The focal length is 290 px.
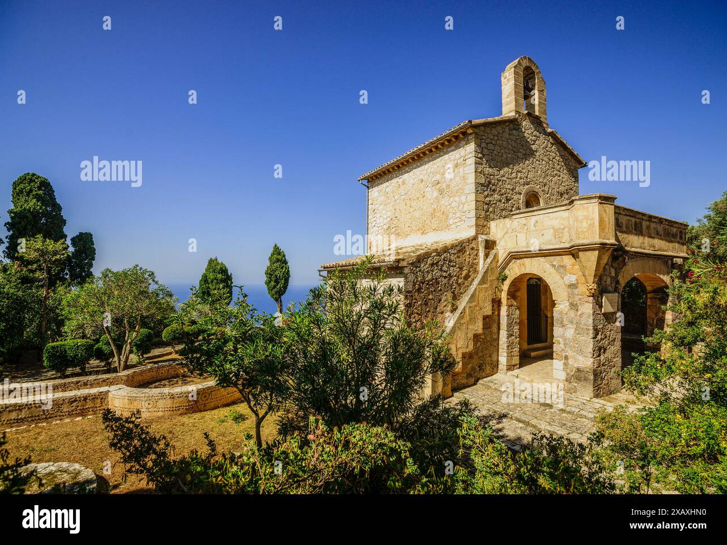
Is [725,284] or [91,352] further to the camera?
[91,352]

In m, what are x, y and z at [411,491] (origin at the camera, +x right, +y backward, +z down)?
(0.55, -3.29, 2.45)

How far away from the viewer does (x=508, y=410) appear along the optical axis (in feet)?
25.5

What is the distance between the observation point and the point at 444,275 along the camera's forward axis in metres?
9.65

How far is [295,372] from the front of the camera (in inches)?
191

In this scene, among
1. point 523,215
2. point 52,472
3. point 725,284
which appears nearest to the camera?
point 725,284

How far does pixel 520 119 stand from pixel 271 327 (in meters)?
12.7

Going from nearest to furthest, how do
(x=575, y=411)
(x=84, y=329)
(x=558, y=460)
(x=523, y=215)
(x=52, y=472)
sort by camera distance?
1. (x=558, y=460)
2. (x=52, y=472)
3. (x=575, y=411)
4. (x=523, y=215)
5. (x=84, y=329)

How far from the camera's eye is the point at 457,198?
1120cm

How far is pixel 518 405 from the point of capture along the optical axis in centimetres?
808

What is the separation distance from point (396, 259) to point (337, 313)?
401 cm

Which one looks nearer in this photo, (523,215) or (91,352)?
(523,215)

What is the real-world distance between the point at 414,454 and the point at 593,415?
5872mm

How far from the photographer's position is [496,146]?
36.8 ft

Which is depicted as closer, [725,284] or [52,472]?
[725,284]

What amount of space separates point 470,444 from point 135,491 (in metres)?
6.71

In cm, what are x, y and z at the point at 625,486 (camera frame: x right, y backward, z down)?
(380, -425, 310)

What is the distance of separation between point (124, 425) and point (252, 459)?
2350 mm

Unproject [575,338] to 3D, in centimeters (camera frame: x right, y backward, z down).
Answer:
(606, -839, 190)

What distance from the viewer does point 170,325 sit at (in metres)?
20.5

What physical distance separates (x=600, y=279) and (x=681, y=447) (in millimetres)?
5927

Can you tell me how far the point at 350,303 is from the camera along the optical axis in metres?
5.02

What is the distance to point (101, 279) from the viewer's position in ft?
45.9
